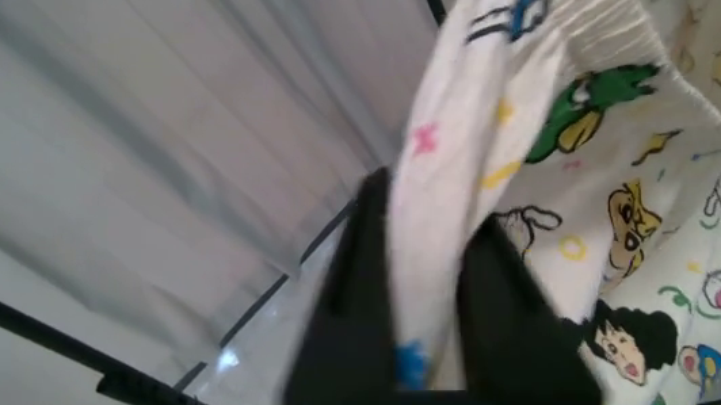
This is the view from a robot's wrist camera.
Operator: Which of the surface at (x=308, y=183) and the surface at (x=102, y=236) is at the front, depth-wise? Reply in plain English.
Robot: The surface at (x=102, y=236), I think.
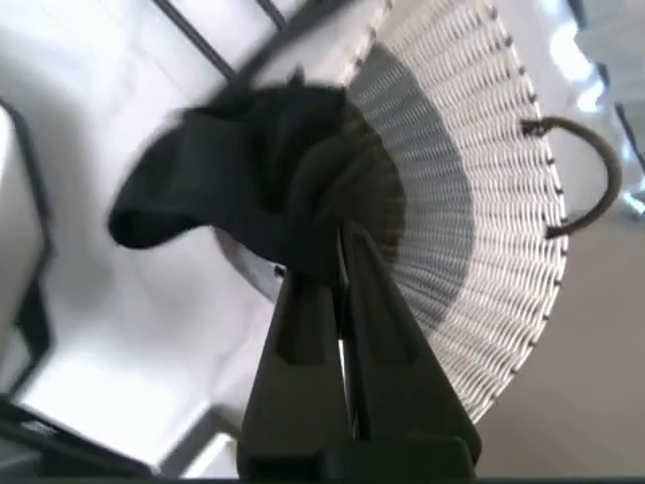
Operator: Which of the surface at (x=621, y=268) and the surface at (x=513, y=284) is at the front, depth-wise? Reply in plain English.
Robot: The surface at (x=513, y=284), I think.
